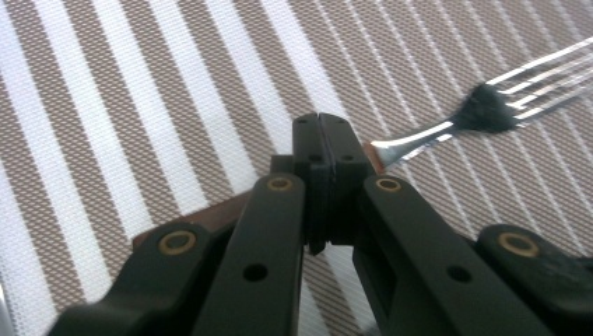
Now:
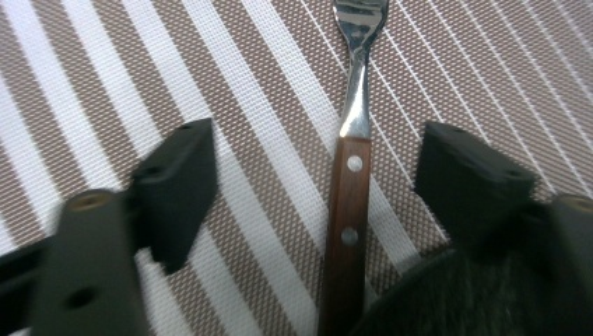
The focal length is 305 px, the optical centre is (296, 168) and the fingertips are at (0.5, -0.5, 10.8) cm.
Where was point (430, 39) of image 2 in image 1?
[445, 53]
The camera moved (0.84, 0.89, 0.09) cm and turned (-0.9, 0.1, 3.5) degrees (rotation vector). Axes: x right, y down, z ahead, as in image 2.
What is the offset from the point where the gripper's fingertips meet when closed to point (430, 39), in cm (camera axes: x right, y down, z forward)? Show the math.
In image 1: (445, 53)
Lens distortion: small
Without the rotation = (445, 53) rotated by (0.9, -0.1, -3.5) degrees = (438, 39)
Shift in x = 438 - 430 = 8 px, too small to triangulate
Depth ~ 12.9 cm
Right of the camera = (x - centre x) * depth / focal length = (430 - 296) * 12.9 / 305 = 5.7 cm
Down from the camera = (y - centre y) * depth / focal length = (39 - 168) * 12.9 / 305 = -5.5 cm
Offset = (right, down, depth) - fingertips = (5.7, -5.5, 12.9) - (0.5, -0.5, 10.8) = (5.2, -5.0, 2.1) cm
Between the fingers? no
